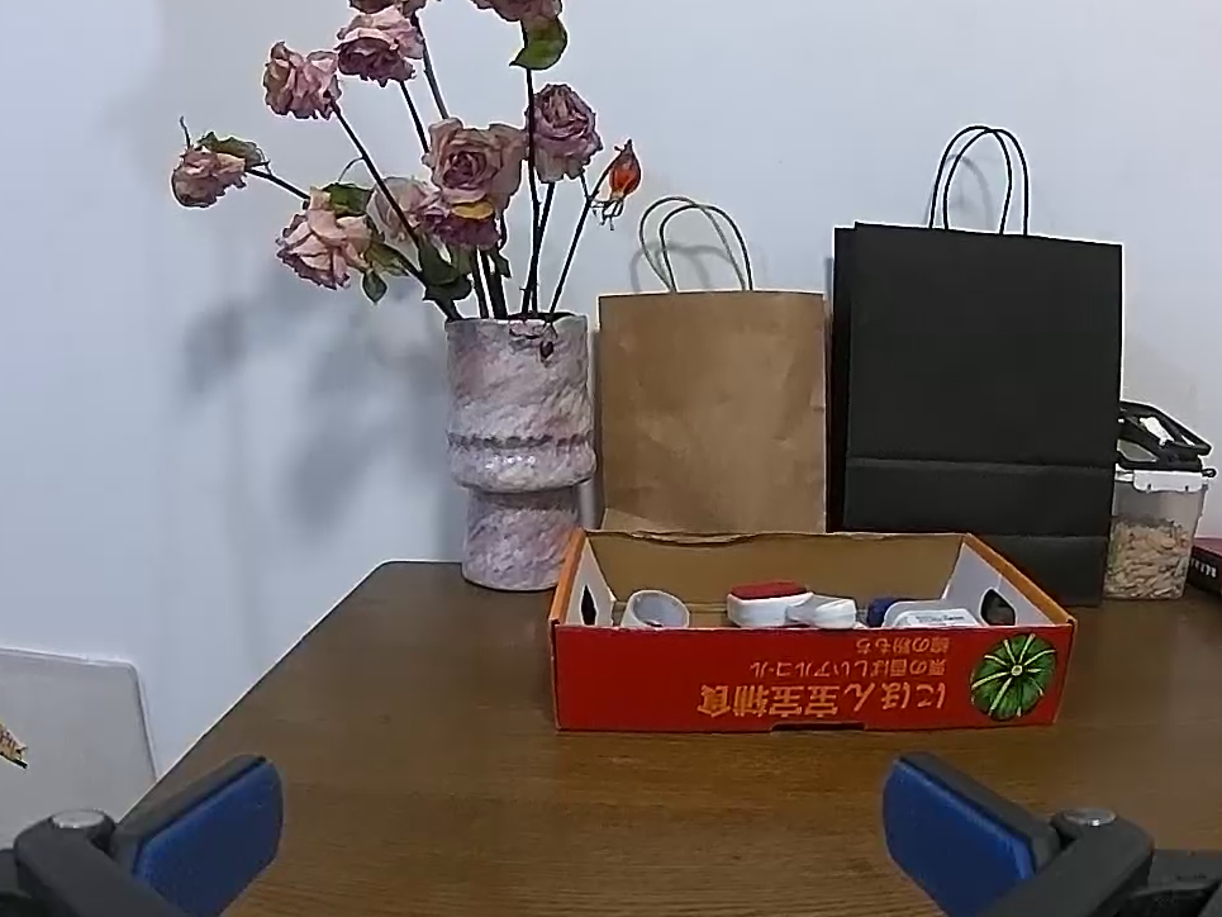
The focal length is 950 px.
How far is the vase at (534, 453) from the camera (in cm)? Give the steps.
Actual size ≈ 12.6 cm
Opposite edges: (450, 456), (593, 452)
Size in the image = √((593 - 450)² + (456 - 452)²) = 143 px
Distance = focal length × actual size / size in the image = 950 × 12.6 / 143 = 83.7 cm
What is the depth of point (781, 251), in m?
0.859
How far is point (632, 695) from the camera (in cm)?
56.7
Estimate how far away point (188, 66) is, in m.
0.869
